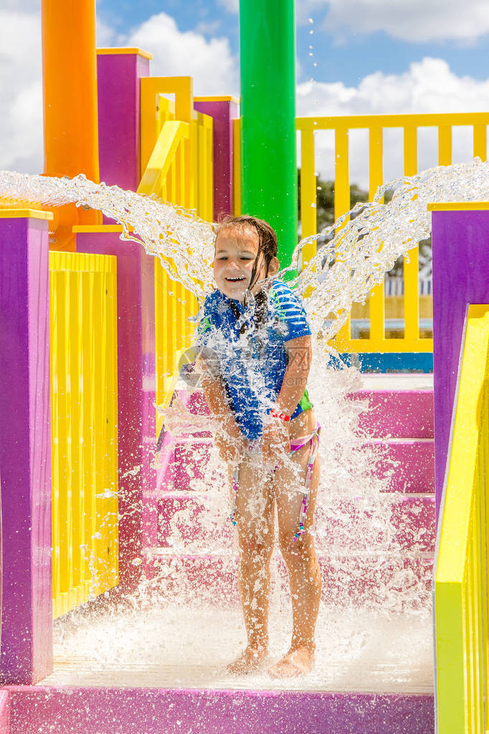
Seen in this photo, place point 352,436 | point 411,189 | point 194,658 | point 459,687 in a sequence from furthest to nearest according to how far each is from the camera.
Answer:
1. point 411,189
2. point 352,436
3. point 194,658
4. point 459,687

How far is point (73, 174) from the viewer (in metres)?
9.36

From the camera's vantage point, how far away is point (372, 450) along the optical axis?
7.61 meters

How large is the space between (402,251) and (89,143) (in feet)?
7.87

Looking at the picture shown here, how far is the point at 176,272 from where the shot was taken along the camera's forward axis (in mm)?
8109

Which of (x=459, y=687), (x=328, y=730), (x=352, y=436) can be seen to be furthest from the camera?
(x=352, y=436)

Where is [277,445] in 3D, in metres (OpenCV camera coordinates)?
(0.10, 0.24, 5.47)

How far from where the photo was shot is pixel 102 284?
668 centimetres

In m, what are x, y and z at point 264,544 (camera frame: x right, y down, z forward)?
(0.06, 0.57, 5.74)

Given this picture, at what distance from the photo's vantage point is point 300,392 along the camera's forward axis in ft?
18.0

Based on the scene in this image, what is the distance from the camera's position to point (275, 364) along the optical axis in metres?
5.66

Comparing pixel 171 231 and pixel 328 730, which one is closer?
pixel 328 730

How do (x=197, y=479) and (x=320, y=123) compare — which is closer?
(x=197, y=479)

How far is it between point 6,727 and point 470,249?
1947 millimetres

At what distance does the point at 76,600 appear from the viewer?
625 centimetres

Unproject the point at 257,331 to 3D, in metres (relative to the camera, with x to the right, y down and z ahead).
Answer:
(0.04, -0.11, 5.58)

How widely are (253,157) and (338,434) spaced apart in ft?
9.36

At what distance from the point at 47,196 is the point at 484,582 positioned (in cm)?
447

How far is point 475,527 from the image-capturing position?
416cm

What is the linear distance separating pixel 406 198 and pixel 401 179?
262mm

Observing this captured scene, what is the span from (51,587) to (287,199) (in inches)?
166

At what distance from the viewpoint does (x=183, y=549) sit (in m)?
7.33

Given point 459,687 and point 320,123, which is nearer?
point 459,687
